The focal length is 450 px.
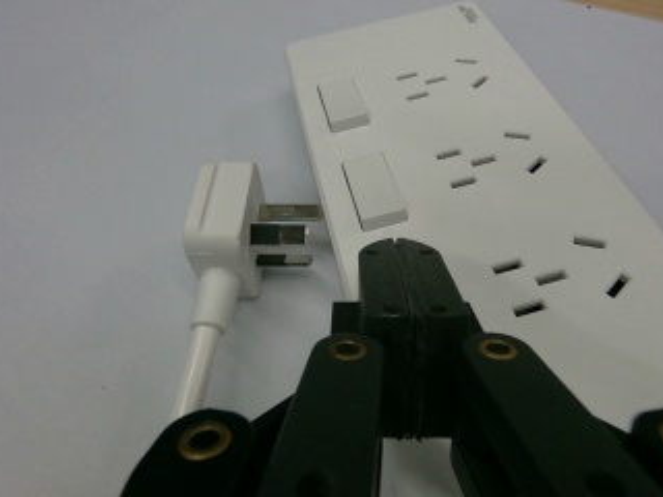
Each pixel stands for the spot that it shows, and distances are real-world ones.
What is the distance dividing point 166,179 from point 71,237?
0.141 ft

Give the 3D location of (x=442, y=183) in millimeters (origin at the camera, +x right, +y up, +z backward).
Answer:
(34, 20, -136)

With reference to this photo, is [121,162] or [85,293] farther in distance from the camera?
[121,162]

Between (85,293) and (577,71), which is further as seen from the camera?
(577,71)

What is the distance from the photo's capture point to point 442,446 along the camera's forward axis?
0.262 ft

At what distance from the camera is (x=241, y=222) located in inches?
5.14

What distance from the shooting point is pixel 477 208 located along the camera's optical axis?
0.420 ft

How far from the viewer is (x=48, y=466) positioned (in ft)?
0.435

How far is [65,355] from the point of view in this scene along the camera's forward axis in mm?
153

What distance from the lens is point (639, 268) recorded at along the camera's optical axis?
109 mm

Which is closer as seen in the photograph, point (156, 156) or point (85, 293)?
point (85, 293)

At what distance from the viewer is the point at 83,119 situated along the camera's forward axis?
0.231 metres

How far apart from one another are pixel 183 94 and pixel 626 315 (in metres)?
0.215

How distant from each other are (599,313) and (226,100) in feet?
0.610

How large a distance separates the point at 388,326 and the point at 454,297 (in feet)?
0.044

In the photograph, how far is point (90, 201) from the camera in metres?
0.195

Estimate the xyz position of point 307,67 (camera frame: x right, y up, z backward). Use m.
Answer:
(-0.009, 0.074, -0.183)
